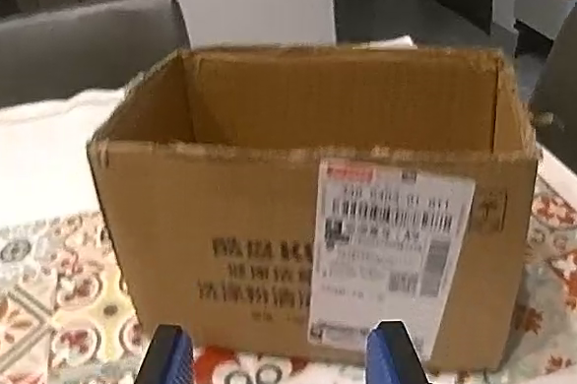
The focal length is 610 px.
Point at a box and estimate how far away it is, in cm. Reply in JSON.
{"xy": [248, 175], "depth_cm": 28.6}
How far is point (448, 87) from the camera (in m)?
0.38
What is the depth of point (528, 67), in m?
2.42
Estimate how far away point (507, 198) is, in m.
0.26
